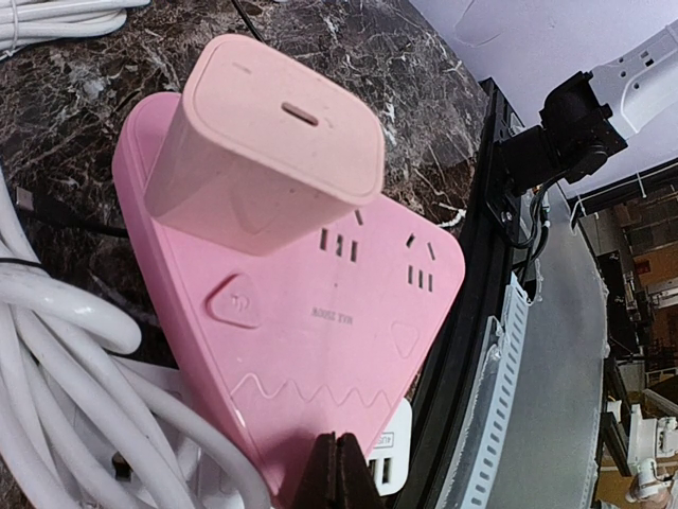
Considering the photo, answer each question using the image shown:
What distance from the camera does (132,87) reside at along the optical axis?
14.8 cm

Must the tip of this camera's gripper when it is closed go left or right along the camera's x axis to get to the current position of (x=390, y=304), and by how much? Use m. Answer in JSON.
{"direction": "right", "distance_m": 0.019}

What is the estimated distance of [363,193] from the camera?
0.067 meters

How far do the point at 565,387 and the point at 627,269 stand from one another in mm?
4295

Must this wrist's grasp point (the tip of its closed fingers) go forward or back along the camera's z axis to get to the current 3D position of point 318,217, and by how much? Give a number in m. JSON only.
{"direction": "back", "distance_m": 0.021}

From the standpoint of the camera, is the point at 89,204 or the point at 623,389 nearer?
the point at 89,204

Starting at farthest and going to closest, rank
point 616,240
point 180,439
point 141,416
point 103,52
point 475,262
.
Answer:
point 616,240 → point 475,262 → point 103,52 → point 180,439 → point 141,416

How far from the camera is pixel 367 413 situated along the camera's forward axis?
0.107 meters

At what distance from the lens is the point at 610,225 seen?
3411mm

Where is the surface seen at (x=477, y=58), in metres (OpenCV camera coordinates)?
(0.234, -0.313, 0.489)

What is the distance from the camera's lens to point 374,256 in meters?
0.126

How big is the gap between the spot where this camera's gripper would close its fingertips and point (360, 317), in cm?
4.2

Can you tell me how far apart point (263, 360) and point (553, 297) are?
0.436 metres

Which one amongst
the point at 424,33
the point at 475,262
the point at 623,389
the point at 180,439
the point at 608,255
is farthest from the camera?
the point at 608,255

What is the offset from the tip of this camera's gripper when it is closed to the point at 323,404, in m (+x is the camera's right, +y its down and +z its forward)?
(-0.004, -0.011, 0.006)

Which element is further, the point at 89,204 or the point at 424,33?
the point at 424,33

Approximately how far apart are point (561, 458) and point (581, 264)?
349 mm

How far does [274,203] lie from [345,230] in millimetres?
55

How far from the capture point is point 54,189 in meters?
0.117

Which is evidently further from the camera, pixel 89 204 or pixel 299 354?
pixel 89 204

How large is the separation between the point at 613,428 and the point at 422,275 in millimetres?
678

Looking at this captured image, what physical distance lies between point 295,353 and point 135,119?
0.259 ft

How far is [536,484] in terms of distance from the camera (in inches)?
11.27

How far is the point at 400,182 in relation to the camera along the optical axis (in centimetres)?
25.6

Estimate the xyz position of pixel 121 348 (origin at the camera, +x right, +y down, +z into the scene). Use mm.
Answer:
(-48, 21, 72)

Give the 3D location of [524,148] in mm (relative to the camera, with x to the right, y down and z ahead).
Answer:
(207, -113, 337)

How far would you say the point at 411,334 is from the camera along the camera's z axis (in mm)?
128
